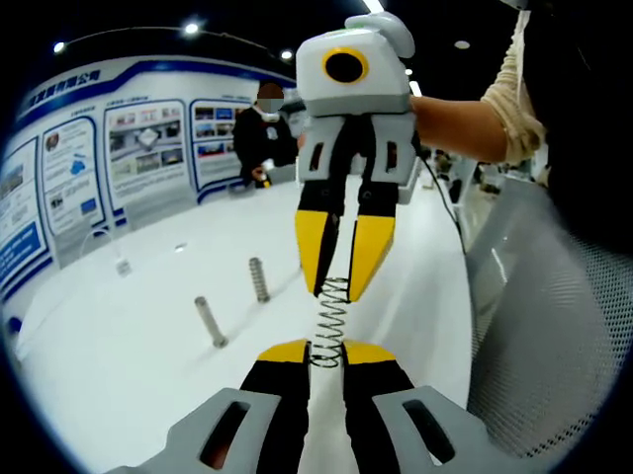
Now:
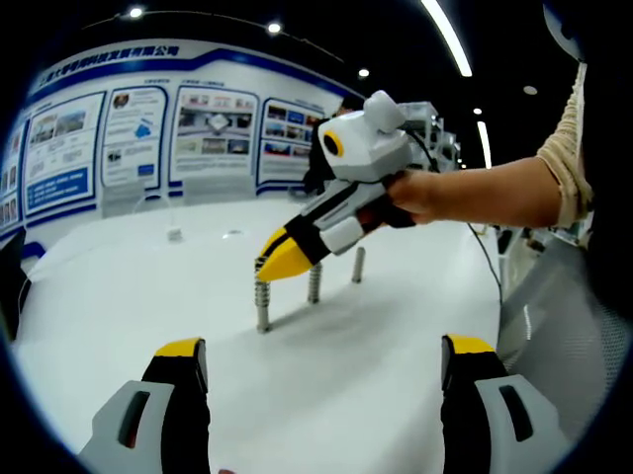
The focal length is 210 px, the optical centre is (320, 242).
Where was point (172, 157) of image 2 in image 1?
[110, 185]
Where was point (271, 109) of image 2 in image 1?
[198, 110]
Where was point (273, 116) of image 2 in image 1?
[201, 117]
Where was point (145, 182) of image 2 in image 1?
[91, 218]
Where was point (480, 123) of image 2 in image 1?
[412, 83]
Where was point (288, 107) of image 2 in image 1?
[214, 104]
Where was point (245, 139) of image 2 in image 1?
[178, 147]
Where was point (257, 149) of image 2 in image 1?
[191, 154]
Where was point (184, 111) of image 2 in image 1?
[113, 134]
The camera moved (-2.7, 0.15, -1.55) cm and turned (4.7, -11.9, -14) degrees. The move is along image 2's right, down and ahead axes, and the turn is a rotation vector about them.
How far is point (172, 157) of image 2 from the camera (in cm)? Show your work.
In image 1: (110, 185)
Lens distortion: too large to triangulate
Estimated depth ≈ 156.1 cm
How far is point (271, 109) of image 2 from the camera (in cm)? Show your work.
In image 1: (198, 110)
Lens distortion: too large to triangulate
Estimated depth ≈ 209.0 cm
